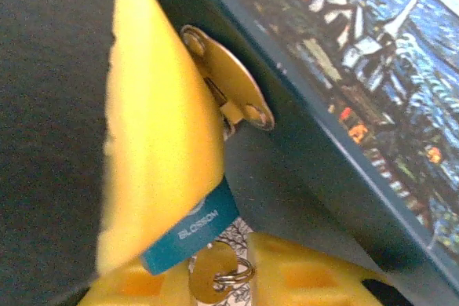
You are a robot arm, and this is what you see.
<question>Tell the distance of the fingers tips to the padlock at (215, 213).
[1] 0.06 m [2] 0.02 m [3] 0.11 m [4] 0.03 m</question>
<answer>[4] 0.03 m</answer>
<question>If I want the fingers aimed exactly at the metal hasp at (238, 95), how do I shift them without going forward?
[1] right by 0.00 m / down by 0.06 m [2] right by 0.00 m / up by 0.06 m</question>
<answer>[2] right by 0.00 m / up by 0.06 m</answer>
